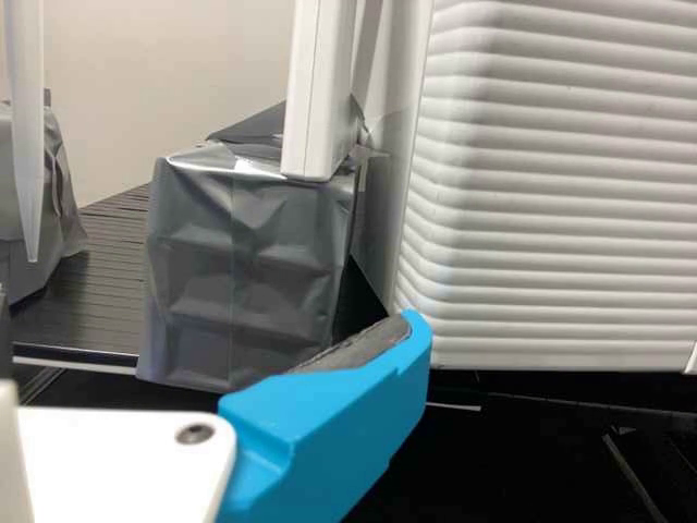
Guess how far the spot at (194, 258) is from the lens.
approximately 20.7 centimeters

Determine the additional camera distance of the spot at (102, 260) over the spot at (660, 194).
approximately 20.8 centimeters

Give the pixel coordinates of a taped block.
(252, 283)

